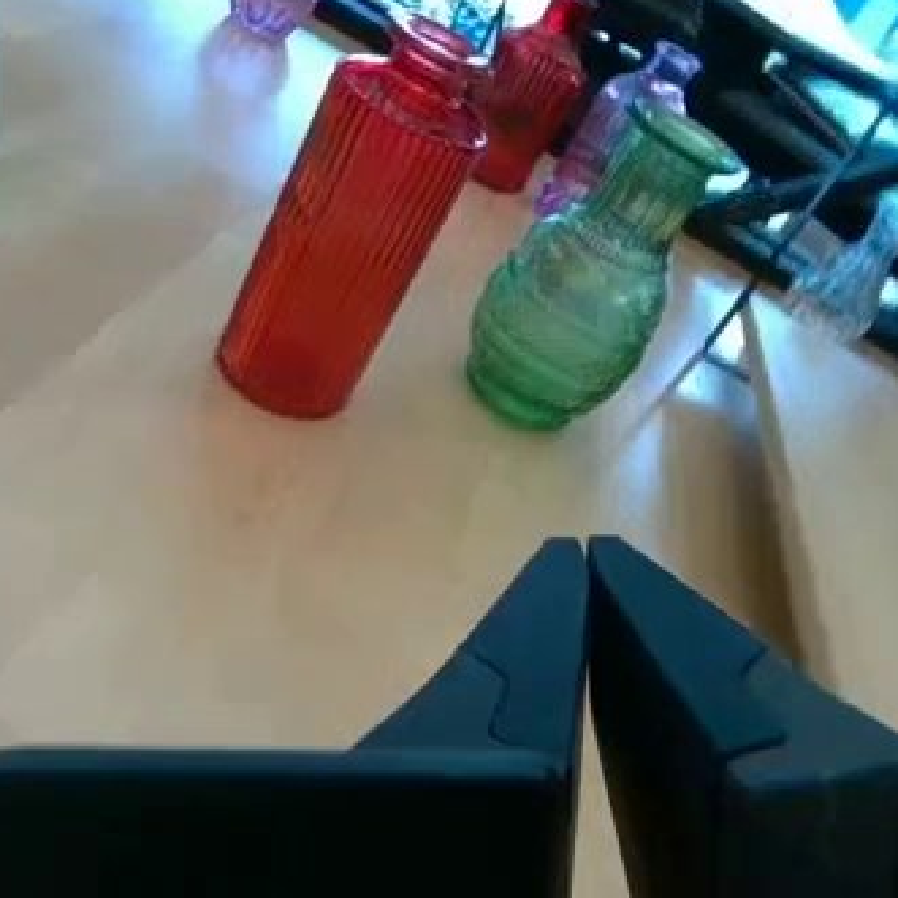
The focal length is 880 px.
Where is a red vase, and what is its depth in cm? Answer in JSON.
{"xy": [394, 134], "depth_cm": 25.7}
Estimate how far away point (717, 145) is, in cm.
32.7
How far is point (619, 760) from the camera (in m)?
0.09
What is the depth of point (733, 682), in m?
0.07
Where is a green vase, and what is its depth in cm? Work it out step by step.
Location: (571, 305)
Edges: (491, 408), (715, 139)
Apparent size = √((715 − 491)² + (408 − 139)²) = 350 px
Real size ≈ 13.8 cm
Distance = focal length × real size / apparent size = 880 × 13.8 / 350 = 34.7 cm
